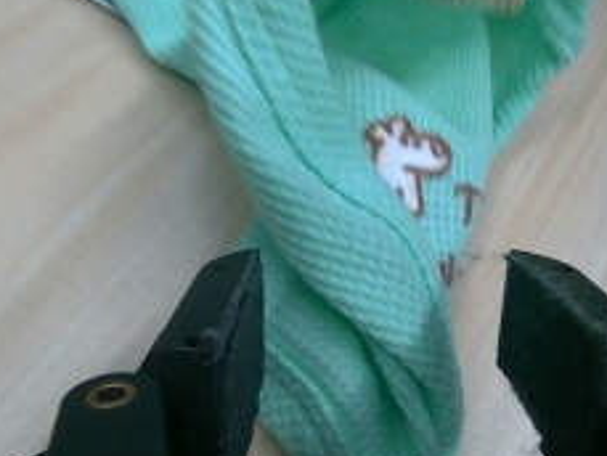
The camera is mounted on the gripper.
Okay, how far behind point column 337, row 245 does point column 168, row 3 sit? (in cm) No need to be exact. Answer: 8 cm.
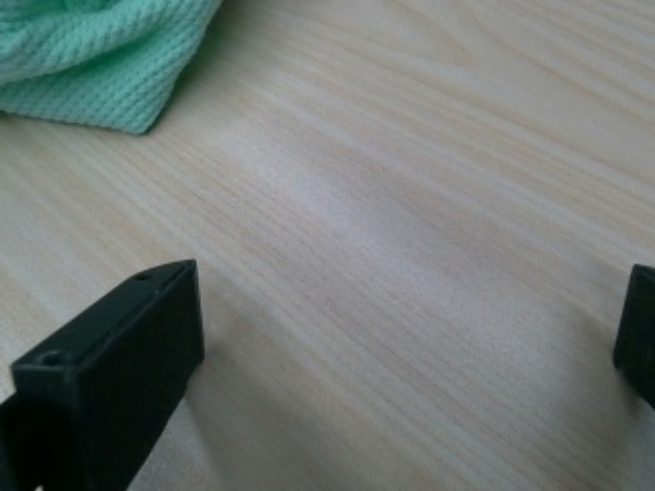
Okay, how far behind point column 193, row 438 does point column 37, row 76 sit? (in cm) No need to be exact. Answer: 4 cm.
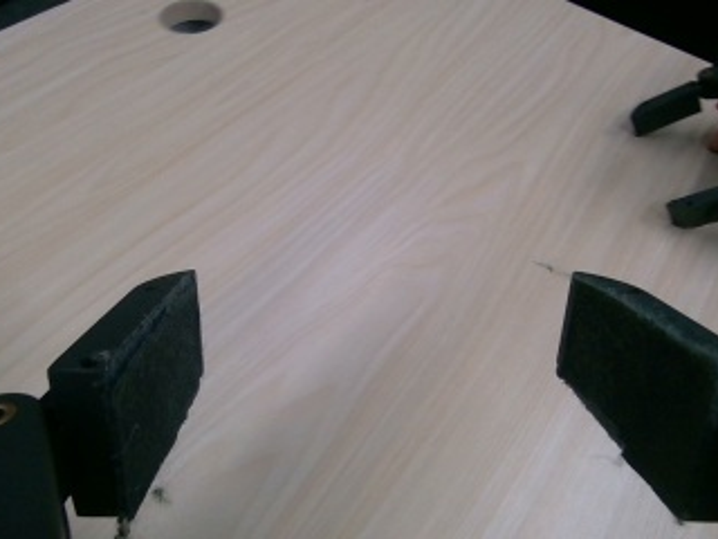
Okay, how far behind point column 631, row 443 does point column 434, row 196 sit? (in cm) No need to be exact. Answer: 22 cm.
